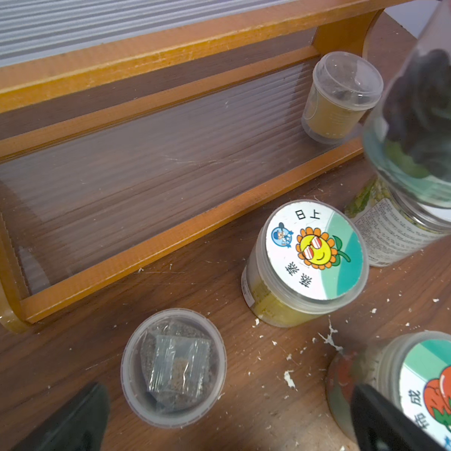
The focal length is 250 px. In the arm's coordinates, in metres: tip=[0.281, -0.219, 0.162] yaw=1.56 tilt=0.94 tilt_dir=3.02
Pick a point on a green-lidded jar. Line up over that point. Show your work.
Green-lidded jar: at (306, 268)
Where the gripper would land: (207, 384)
Offset right in the picture ≈ 0.067 m
Offset up in the picture ≈ 0.069 m
Picture right, in the arm's axes = (cos(yaw), sin(yaw)) = (cos(1.56), sin(1.56)) = (0.011, 1.000)
Picture up, in the arm's axes = (-sin(yaw), cos(yaw)) = (-1.000, 0.011)
Move = offset right × picture right + offset up × picture up = 0.067 × (0.011, 1.000) + 0.069 × (-1.000, 0.011) = (-0.068, 0.068) m
Target = tip + move = (0.281, -0.219) + (-0.068, 0.068) = (0.213, -0.151) m
Length of the move = √((-0.068)² + 0.068²) = 0.096 m
Already lined up (within 0.02 m)? 0.096 ≥ 0.02, so no
